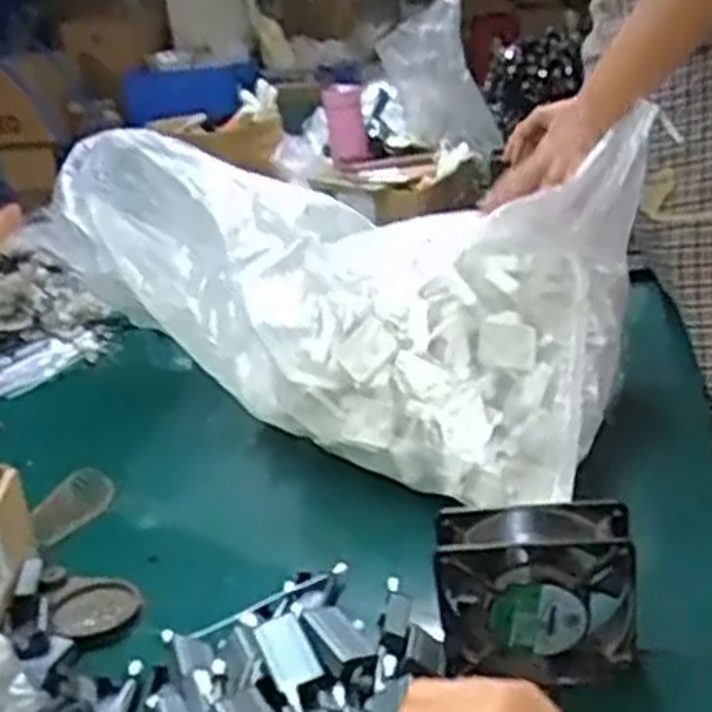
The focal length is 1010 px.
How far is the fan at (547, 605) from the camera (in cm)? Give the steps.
Endpoints: (436, 591), (636, 591)
True size ≈ 12.5 cm
Size in pixels = 636 - 436 = 200 px
Distance = focal length * true size / size in pixels = 1010 * 12.5 / 200 = 63.1 cm
